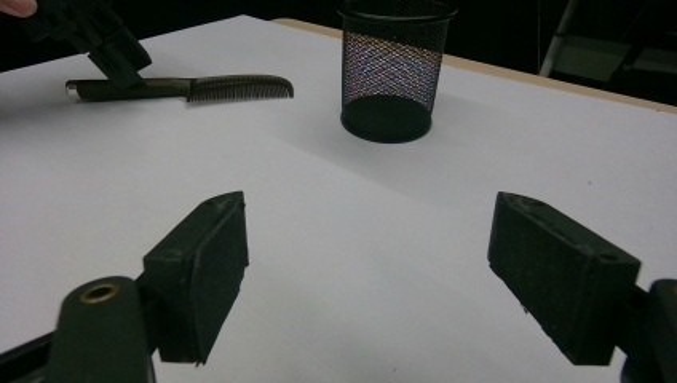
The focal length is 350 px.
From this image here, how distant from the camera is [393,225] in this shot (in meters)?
0.219

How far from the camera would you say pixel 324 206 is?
232 mm

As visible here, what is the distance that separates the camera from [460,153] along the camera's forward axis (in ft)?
0.921

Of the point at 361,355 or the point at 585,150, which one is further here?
the point at 585,150

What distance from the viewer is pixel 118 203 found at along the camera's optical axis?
234 millimetres

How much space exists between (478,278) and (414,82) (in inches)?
5.91

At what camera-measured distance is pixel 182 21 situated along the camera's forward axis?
130.8 centimetres

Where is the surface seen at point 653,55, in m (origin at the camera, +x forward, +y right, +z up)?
(1.253, 1.146, 0.493)

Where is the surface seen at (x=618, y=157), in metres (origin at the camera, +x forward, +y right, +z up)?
(0.277, 0.226, 0.027)

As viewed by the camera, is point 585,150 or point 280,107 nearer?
point 585,150

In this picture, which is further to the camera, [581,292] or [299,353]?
[299,353]

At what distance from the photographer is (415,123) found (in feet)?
0.944

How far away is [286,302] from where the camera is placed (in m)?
0.177

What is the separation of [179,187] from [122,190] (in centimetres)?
4.0

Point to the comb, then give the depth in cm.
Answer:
[232,88], 35.1 cm

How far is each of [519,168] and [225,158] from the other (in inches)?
9.01

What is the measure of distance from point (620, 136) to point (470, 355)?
0.267 meters

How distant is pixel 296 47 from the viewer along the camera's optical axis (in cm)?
48.0
